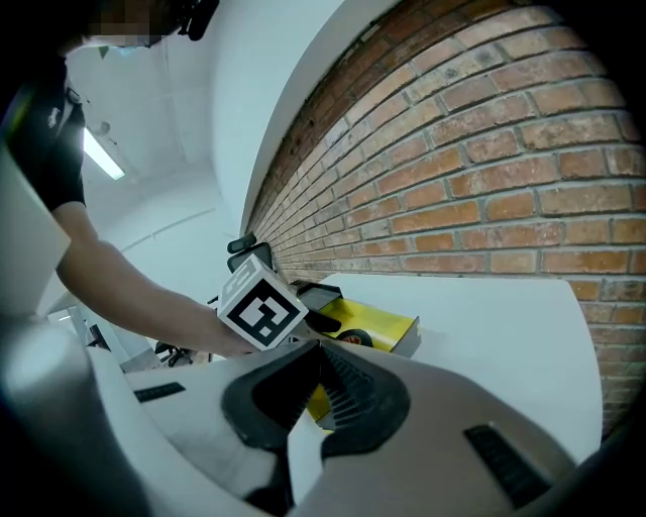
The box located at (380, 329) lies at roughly 11 inches from the camera.
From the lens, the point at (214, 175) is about 90 inches away.
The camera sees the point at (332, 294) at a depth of 15 inches.
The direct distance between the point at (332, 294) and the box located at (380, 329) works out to 6 inches.
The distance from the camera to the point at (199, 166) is 83 inches.
